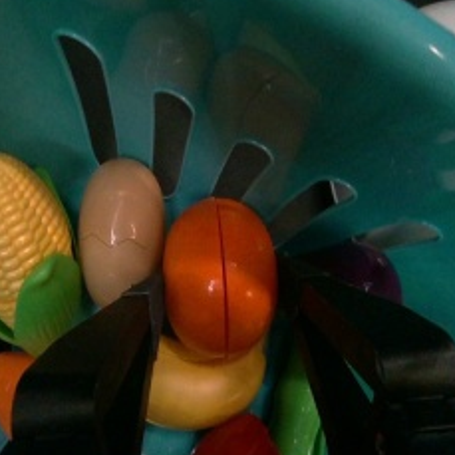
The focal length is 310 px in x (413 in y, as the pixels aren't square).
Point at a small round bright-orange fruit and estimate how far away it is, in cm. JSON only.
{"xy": [219, 257], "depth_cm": 12.7}
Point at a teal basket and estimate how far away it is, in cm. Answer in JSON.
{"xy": [324, 104], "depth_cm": 8.2}
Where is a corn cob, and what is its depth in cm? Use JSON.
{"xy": [10, 219], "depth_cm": 10.9}
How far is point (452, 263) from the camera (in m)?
0.114
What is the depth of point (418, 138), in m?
0.079
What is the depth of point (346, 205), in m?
0.119
